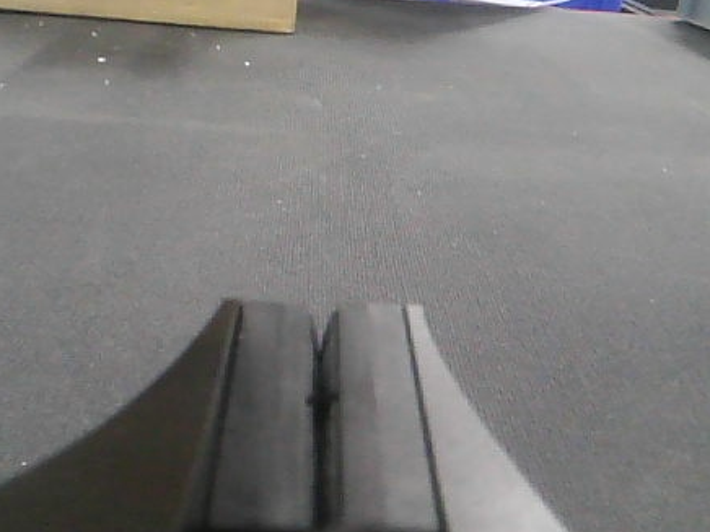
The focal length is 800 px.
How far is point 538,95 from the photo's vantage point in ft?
2.66

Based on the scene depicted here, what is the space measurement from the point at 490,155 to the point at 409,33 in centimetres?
43.3

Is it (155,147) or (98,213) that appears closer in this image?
(98,213)

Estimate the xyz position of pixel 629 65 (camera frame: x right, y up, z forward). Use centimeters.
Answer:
(32.5, 23.8, 96.3)

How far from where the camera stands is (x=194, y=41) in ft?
2.82

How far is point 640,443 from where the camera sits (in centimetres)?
33.9

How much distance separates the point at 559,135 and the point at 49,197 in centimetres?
42.5

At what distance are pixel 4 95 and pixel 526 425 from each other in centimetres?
50.7

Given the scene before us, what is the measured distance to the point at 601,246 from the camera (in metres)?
0.50

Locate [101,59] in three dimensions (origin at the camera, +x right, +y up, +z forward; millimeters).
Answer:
(-246, 201, 756)

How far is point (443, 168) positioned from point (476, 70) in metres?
0.33

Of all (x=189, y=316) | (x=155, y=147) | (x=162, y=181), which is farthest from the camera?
(x=155, y=147)

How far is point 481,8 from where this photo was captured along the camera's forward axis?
1216 mm

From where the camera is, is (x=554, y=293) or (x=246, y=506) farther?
(x=554, y=293)

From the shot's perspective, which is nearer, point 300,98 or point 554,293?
point 554,293

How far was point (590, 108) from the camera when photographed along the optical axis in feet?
2.58

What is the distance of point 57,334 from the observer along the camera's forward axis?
1.153ft

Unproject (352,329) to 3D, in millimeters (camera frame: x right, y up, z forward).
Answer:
(0, -8, 104)

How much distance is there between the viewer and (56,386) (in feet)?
1.05

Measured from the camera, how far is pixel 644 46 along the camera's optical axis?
1067 millimetres

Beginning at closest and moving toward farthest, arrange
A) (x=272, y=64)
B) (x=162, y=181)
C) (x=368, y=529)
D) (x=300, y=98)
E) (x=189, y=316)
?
1. (x=368, y=529)
2. (x=189, y=316)
3. (x=162, y=181)
4. (x=300, y=98)
5. (x=272, y=64)

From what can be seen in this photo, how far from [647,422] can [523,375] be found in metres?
0.05

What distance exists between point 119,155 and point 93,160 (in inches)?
0.74
